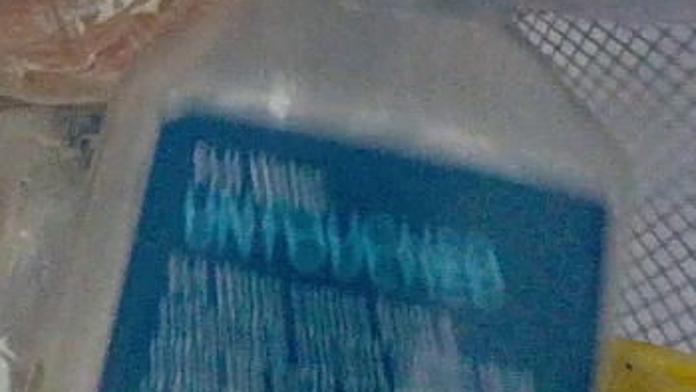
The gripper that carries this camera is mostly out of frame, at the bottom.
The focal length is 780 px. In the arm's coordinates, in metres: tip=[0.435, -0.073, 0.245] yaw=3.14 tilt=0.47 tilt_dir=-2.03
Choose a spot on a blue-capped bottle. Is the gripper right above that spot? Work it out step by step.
Blue-capped bottle: pixel (327, 325)
Where the gripper would land: (277, 380)
Error right in the image ≈ 0.001 m
Error up in the image ≈ 0.012 m
Image right, in the arm's axes = (cos(yaw), sin(yaw)) = (cos(3.14), sin(3.14)) = (-1.000, 0.002)
Image up, in the arm's axes = (-sin(yaw), cos(yaw)) = (-0.002, -1.000)
Move = error right · image right + error up · image up = 0.001 · (-1.000, 0.002) + 0.012 · (-0.002, -1.000) = (-0.001, -0.012) m
Goal = tip + move = (0.435, -0.073) + (-0.001, -0.012) = (0.434, -0.085) m
Distance to move = √((-0.001)² + (-0.012)²) = 0.012 m
Lined up (within 0.02 m)? 0.012 < 0.02, so yes
